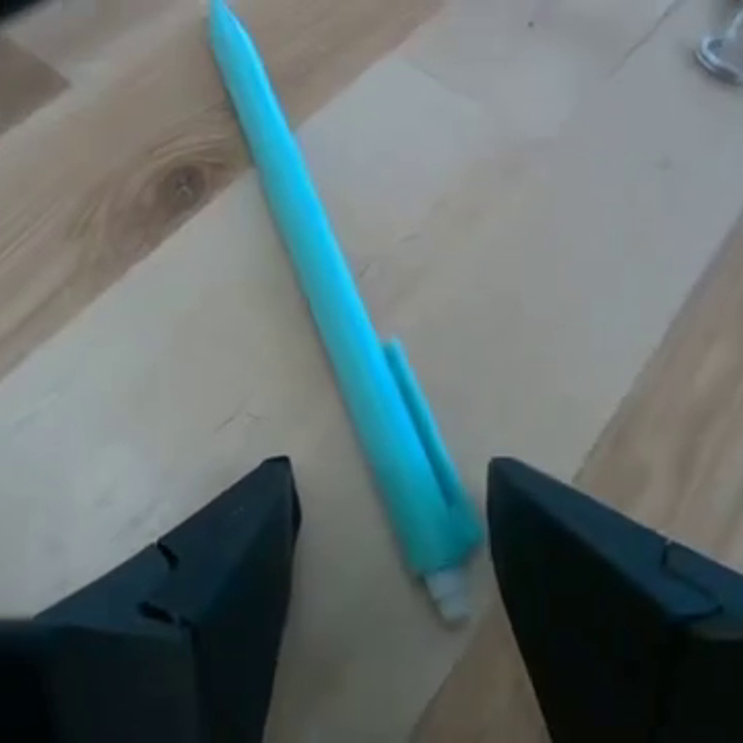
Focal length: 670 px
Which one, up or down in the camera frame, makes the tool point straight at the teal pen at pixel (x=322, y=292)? up
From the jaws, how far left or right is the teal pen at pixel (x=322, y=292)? 1.1 centimeters to the left
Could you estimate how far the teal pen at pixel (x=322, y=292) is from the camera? 10.0 centimeters
